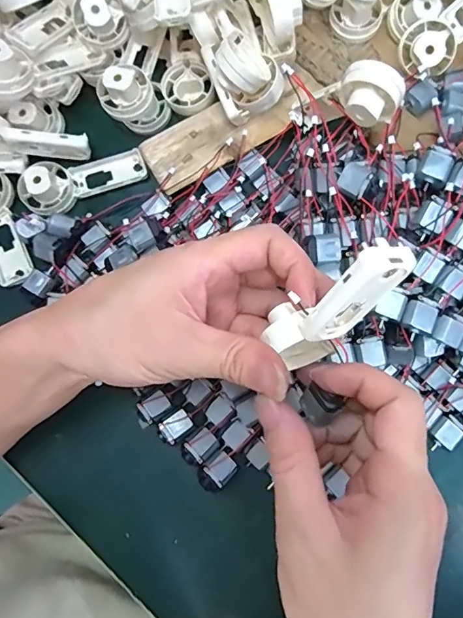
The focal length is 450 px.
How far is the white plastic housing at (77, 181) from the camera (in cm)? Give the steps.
Edges: (17, 193), (147, 172)
Real size ≈ 10.1 cm
Apparent size = √((147 - 17)² + (193 - 172)²) = 132 px
Distance = focal length × real size / apparent size = 450 × 10.1 / 132 = 34.4 cm
